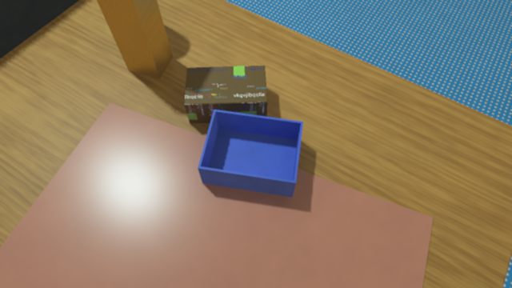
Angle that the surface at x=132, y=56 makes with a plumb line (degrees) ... 0 degrees
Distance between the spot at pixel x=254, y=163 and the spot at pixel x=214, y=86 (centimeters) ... 11.0cm
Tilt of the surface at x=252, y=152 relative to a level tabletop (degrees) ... 0 degrees
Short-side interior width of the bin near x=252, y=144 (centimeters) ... 7.6cm
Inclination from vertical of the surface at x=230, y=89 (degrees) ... 90 degrees
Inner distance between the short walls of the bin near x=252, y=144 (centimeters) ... 10.4cm
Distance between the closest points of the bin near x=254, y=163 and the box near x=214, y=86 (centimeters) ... 0.8cm
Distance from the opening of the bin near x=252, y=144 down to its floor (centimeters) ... 3.8cm
